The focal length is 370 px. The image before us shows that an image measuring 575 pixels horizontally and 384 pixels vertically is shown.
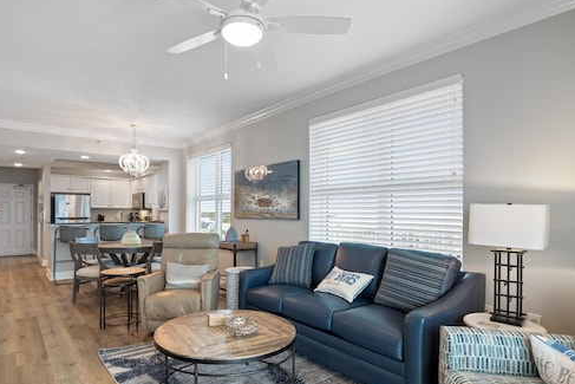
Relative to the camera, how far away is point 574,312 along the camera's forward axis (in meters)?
2.51

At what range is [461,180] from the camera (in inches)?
123

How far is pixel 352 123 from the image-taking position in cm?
403

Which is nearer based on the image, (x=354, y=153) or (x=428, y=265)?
(x=428, y=265)

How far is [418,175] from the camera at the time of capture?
3417 millimetres

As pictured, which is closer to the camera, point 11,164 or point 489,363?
point 489,363

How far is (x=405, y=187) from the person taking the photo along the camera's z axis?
3503mm

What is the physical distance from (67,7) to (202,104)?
7.98ft

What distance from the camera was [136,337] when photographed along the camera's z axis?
11.4 ft

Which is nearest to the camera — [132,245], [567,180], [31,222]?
[567,180]

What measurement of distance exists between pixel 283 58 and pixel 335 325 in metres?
2.37

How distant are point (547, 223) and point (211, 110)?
411 centimetres

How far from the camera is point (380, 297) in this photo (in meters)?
3.02

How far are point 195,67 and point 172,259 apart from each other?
2087 mm

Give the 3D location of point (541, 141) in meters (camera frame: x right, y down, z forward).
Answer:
(1.76, -0.35, 2.72)

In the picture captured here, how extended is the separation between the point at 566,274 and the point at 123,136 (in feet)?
21.0

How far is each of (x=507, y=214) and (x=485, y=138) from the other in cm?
84

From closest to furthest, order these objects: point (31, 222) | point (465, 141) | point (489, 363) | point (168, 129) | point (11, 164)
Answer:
point (489, 363), point (465, 141), point (168, 129), point (11, 164), point (31, 222)

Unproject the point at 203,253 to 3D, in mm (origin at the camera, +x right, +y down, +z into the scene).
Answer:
(-974, 710, 4119)

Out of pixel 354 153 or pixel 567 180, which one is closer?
pixel 567 180

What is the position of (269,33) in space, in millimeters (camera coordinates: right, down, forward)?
(-150, -1244, 2948)

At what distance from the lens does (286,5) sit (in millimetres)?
2555

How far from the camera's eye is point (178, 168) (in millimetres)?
7359
